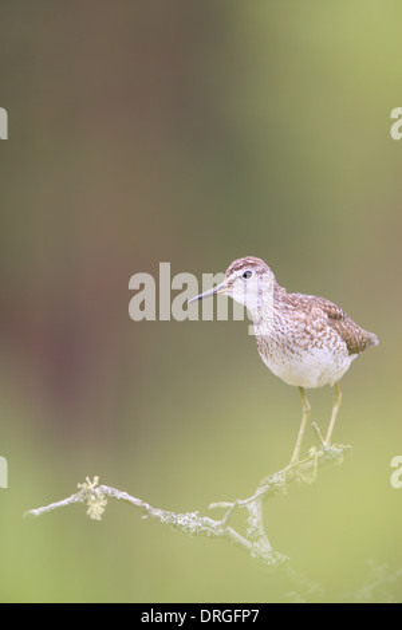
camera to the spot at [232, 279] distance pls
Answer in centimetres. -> 79.8
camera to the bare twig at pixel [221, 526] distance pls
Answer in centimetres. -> 80.6
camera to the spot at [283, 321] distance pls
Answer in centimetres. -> 88.6
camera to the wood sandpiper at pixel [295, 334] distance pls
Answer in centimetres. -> 89.3
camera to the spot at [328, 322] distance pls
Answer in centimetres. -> 91.7
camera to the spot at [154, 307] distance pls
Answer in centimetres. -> 68.7
